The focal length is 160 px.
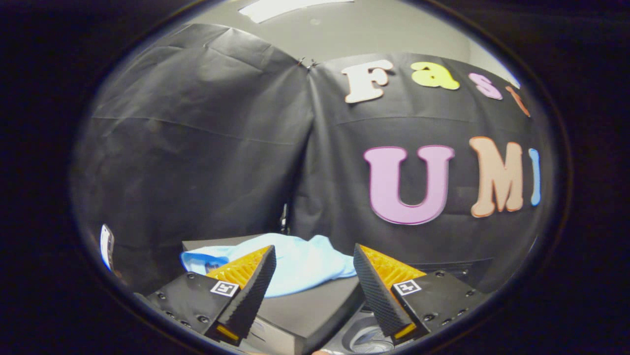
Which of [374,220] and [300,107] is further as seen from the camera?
[300,107]

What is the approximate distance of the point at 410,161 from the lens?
0.50 m

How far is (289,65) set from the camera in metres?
0.76

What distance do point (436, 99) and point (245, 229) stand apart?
1.02 meters

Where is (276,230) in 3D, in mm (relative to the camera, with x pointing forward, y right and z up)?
(753, -212, -262)

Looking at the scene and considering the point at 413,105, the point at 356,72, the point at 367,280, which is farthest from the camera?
the point at 356,72

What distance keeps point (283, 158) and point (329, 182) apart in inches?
9.55

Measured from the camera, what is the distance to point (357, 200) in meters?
0.60

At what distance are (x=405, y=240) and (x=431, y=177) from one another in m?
0.26

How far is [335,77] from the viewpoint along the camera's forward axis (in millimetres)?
748

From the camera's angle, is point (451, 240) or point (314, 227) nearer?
point (451, 240)

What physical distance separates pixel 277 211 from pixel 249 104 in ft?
1.94

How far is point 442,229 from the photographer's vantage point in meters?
0.40

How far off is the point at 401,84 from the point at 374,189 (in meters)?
0.57

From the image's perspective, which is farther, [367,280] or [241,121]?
[241,121]

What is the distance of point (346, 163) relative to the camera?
25.85 inches

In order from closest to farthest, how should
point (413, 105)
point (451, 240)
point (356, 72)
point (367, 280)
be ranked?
point (367, 280) → point (451, 240) → point (413, 105) → point (356, 72)

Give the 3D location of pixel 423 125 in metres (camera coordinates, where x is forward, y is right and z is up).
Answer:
(0.474, 0.387, 0.247)

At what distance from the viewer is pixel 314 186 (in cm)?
75.1

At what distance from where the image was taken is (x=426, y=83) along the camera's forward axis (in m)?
0.46

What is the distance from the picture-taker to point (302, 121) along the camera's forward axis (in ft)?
2.55

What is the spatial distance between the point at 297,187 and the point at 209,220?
44.4 centimetres

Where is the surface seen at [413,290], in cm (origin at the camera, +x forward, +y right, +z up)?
(5.6, 5.0, -6.5)
